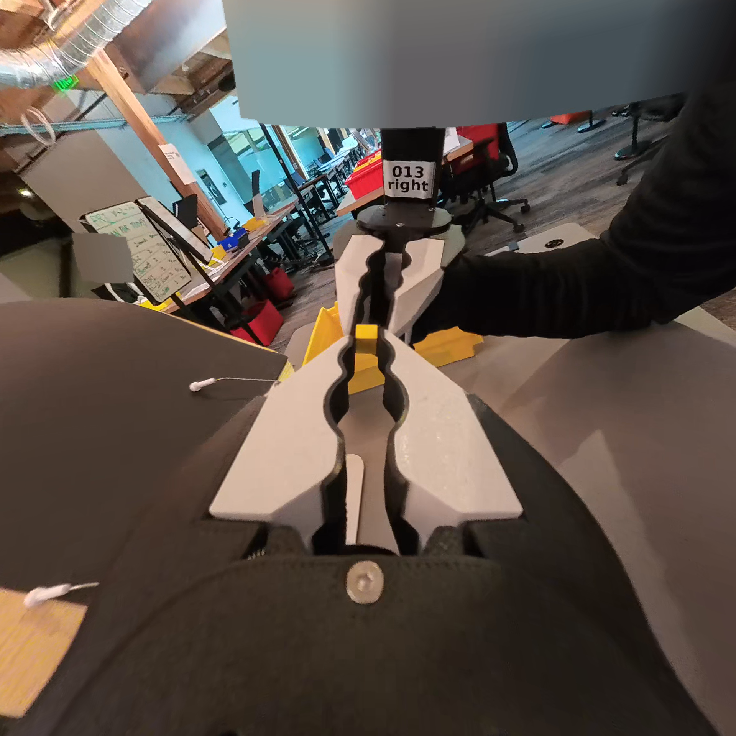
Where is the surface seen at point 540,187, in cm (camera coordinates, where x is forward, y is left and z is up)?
(274.5, -153.2, 160.7)

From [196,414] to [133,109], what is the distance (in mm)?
4867

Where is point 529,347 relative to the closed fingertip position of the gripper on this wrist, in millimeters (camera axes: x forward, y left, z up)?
(324, -248, 17)

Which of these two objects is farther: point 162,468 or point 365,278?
point 162,468

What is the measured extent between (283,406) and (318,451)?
2.1 centimetres

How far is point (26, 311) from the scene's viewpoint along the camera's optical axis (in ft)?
1.236

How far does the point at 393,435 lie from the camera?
81mm

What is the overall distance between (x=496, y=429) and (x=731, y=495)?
33.5 cm

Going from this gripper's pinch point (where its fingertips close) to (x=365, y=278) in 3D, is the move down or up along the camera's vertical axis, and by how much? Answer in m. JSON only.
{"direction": "up", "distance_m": 0.038}

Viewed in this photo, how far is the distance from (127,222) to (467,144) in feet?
4.912

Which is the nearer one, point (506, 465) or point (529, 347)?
point (506, 465)

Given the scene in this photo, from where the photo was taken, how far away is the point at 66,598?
0.669 feet

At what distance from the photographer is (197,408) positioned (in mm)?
327

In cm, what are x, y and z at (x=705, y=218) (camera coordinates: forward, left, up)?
(27.2, -29.7, 13.2)

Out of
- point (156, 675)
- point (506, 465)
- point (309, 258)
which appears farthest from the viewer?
point (309, 258)

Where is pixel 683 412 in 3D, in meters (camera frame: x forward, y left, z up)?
(0.319, -0.326, -0.046)

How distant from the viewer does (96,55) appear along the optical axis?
3154mm

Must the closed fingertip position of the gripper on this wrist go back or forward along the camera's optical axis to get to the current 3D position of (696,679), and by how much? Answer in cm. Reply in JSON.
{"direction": "forward", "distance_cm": 5.1}

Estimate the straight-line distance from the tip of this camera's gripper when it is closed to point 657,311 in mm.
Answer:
398

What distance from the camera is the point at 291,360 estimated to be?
2.625 feet

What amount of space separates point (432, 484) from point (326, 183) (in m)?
5.703

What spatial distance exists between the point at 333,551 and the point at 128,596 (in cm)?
35.1

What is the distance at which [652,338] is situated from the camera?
39.5 cm

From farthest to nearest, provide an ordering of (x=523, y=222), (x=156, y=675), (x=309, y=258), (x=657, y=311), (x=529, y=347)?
1. (x=309, y=258)
2. (x=523, y=222)
3. (x=529, y=347)
4. (x=657, y=311)
5. (x=156, y=675)

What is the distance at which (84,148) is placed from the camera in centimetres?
486.2

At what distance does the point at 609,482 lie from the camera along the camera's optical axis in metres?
0.303

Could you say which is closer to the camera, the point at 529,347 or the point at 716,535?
the point at 716,535
